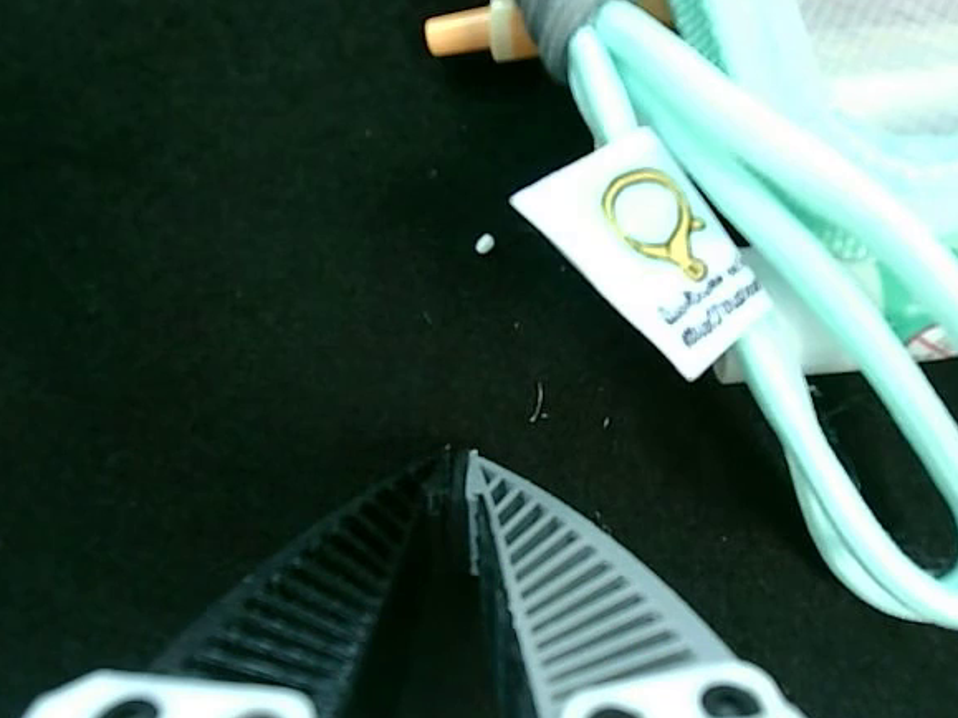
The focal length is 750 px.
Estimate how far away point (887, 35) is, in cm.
12.8
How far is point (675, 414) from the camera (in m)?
0.150
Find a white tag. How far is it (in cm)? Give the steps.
Pixel: (657, 257)
Opposite edges: (574, 162), (742, 330)
Apparent span = sqrt((742 - 574)^2 + (330 - 162)^2) = 238 px
True span: about 3.8 cm
Depth = focal length * true span / apparent span = 750 * 3.8 / 238 = 12.0 cm
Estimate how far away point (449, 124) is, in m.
0.151
